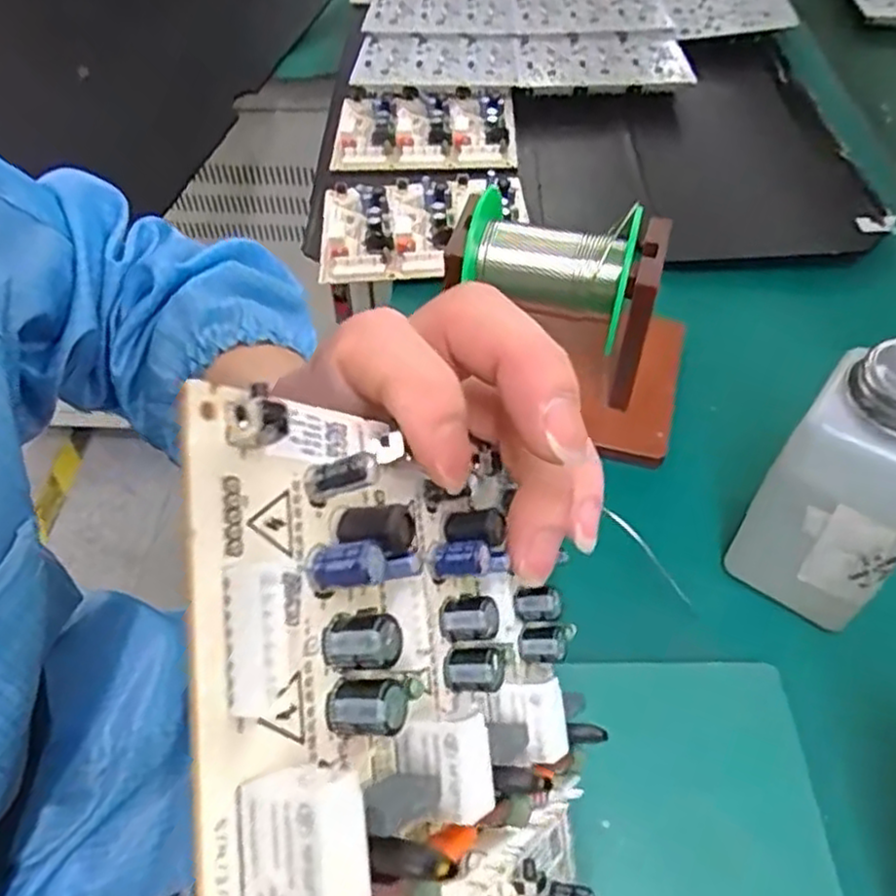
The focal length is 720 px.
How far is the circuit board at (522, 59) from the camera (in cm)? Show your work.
Edges: (354, 63), (690, 63)
Physical size ~ 28.0 cm
Size in pixels = 690 - 354 = 336 px
Distance = focal length * physical size / size in pixels = 720 * 28.0 / 336 = 60.0 cm
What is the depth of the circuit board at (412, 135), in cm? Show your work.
Edges: (335, 133), (514, 130)
Physical size ~ 13.7 cm
Size in pixels = sqrt((514 - 335)**2 + (133 - 130)**2) = 179 px
Distance = focal length * physical size / size in pixels = 720 * 13.7 / 179 = 55.1 cm
